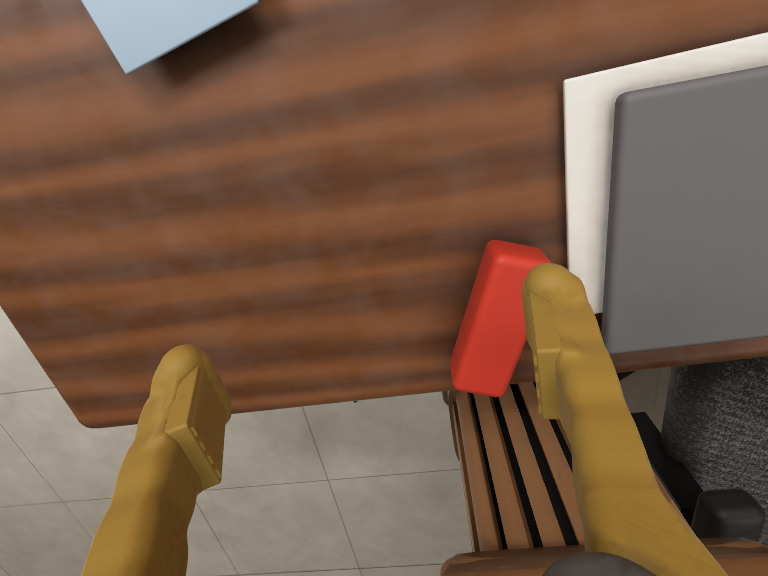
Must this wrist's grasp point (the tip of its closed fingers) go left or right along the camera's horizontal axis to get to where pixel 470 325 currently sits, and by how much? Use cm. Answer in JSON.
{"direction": "right", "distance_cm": 8.0}

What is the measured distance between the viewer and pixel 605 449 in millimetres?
68

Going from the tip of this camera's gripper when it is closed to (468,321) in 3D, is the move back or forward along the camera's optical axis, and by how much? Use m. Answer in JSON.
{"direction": "forward", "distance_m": 0.225}

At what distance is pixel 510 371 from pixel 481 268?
9.6 centimetres

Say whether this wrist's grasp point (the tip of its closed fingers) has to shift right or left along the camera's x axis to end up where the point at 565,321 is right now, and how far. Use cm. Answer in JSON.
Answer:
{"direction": "right", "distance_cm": 5.0}

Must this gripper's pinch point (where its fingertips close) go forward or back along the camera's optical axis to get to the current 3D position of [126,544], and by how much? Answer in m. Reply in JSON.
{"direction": "back", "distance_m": 0.061}

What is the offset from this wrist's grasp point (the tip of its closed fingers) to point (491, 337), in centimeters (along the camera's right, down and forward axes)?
(9.7, 2.5, 20.9)

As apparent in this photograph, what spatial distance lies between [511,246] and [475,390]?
135 millimetres

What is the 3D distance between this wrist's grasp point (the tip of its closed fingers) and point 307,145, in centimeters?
23.9

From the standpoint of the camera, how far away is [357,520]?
1.714m

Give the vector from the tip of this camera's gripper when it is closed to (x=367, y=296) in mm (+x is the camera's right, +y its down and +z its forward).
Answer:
(-10, -9, 249)

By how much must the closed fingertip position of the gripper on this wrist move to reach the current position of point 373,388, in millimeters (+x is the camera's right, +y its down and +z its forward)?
(-6, 90, 298)

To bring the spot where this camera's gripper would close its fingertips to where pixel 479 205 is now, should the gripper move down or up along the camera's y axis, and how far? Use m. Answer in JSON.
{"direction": "up", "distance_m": 0.087}

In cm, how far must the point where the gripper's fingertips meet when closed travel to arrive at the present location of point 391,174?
22.6

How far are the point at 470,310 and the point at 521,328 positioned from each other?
46 millimetres

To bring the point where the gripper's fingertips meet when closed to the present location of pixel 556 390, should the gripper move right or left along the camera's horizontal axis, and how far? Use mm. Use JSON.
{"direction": "right", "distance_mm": 46}

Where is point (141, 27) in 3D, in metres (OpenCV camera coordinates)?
(-0.164, -0.176, 0.272)

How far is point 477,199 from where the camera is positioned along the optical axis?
33.7cm

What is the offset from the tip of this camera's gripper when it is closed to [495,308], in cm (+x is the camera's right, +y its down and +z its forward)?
(9.7, -0.1, 19.7)

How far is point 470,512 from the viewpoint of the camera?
52.2 centimetres
